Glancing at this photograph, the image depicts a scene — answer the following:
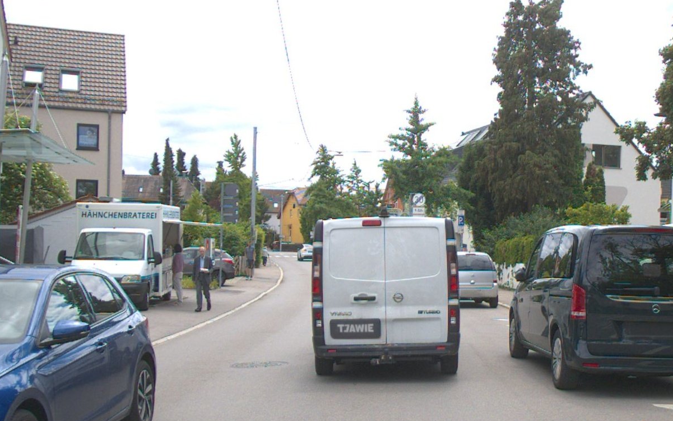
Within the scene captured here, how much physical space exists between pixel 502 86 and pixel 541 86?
2071mm

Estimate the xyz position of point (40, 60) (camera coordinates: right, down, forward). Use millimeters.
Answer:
(-15895, -7672, 50993)

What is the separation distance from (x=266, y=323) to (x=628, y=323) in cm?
1286

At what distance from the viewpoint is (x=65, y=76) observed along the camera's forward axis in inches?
1996

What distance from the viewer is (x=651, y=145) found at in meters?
17.2

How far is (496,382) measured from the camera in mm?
10603

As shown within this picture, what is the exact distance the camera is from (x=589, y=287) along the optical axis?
9.63m

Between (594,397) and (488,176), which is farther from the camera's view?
(488,176)

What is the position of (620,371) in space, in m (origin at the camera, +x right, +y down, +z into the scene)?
(3.16, 1.71, 9.79)

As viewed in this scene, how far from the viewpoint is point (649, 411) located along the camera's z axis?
8.62 metres

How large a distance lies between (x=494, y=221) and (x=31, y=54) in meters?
26.4

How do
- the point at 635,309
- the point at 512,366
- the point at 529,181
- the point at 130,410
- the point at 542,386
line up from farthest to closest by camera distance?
the point at 529,181 > the point at 512,366 > the point at 542,386 > the point at 635,309 > the point at 130,410

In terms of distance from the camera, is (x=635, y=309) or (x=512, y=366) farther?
(x=512, y=366)

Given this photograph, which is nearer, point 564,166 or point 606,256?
point 606,256

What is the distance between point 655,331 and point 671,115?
26.9 feet

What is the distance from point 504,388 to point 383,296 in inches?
68.5

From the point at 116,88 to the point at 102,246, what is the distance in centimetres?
2671

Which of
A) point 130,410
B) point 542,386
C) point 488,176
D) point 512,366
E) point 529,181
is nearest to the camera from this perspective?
point 130,410

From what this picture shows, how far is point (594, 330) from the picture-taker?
9637 mm

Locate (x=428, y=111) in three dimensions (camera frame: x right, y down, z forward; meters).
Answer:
(4.46, -4.53, 43.55)

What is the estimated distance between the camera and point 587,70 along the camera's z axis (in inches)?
1783

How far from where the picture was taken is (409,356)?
10.5m

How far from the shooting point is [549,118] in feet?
146
